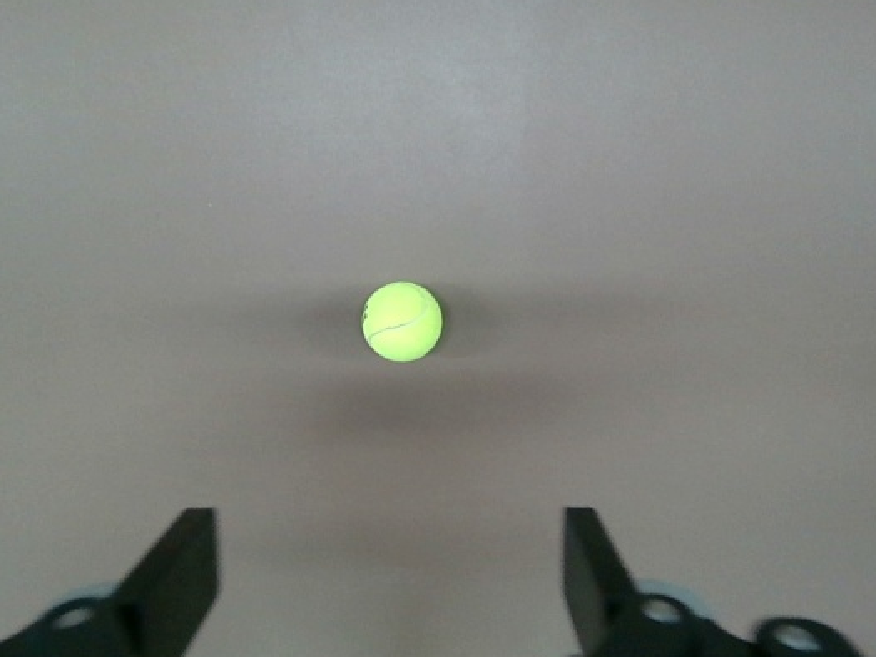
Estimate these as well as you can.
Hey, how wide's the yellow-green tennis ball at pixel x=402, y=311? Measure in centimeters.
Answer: 6.1
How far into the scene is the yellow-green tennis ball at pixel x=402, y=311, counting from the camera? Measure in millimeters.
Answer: 500
